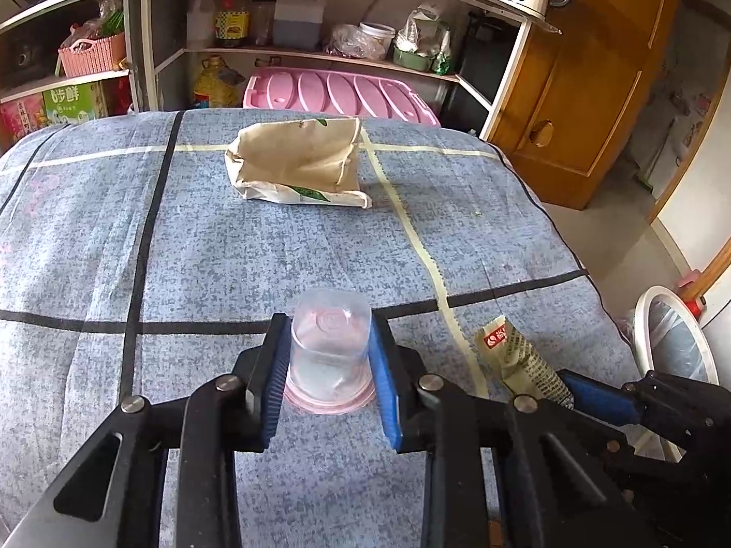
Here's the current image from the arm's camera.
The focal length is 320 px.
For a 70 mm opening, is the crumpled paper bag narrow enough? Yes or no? yes
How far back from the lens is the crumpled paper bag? 198 mm
